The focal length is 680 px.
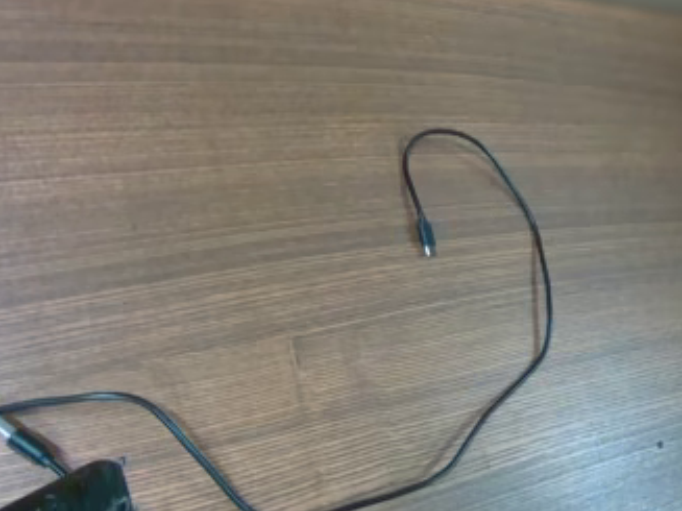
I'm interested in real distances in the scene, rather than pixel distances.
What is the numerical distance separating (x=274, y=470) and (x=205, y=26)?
0.283m

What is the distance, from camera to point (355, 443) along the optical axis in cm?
38.3

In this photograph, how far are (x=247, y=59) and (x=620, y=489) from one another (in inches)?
14.80

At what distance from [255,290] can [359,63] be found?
19.2cm

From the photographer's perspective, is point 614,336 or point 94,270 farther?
point 614,336

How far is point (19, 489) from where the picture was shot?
12.96 inches

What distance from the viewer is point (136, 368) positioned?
0.365 meters

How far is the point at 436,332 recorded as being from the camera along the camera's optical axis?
426 millimetres

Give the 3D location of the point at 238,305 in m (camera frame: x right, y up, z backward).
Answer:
(-0.055, -0.028, -0.394)

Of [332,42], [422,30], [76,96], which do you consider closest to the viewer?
[76,96]

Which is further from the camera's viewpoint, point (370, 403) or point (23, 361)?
point (370, 403)

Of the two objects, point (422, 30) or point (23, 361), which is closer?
point (23, 361)

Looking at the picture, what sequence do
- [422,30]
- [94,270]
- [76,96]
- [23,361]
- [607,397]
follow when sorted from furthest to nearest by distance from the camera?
[422,30], [607,397], [76,96], [94,270], [23,361]

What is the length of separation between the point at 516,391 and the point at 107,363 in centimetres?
24.0

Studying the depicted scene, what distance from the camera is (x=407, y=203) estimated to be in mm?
457

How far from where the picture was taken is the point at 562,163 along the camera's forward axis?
0.520 m

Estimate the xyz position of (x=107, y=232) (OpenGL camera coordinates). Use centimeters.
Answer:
(-12.2, 1.2, -38.8)

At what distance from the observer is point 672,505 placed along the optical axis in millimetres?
430

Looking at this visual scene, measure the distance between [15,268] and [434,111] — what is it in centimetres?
28.6

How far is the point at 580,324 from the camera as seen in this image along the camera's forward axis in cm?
46.4

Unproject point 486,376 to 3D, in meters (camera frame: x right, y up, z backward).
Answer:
(0.094, -0.077, -0.424)

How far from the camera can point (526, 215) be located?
0.488m

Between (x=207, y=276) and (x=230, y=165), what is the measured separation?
0.073m
